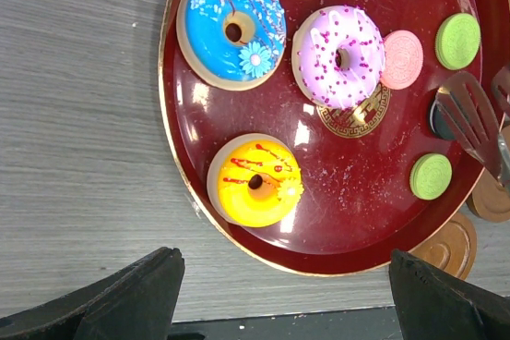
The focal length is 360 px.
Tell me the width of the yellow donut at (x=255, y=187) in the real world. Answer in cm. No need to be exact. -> 7 centimeters
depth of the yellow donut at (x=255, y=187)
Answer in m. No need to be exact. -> 0.27 meters
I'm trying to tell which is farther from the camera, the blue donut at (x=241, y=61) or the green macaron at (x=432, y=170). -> the green macaron
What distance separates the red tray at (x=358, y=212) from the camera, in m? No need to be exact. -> 0.33 meters
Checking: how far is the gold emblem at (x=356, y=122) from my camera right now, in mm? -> 300 millimeters
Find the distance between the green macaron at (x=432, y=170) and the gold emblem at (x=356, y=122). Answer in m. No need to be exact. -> 0.09 meters
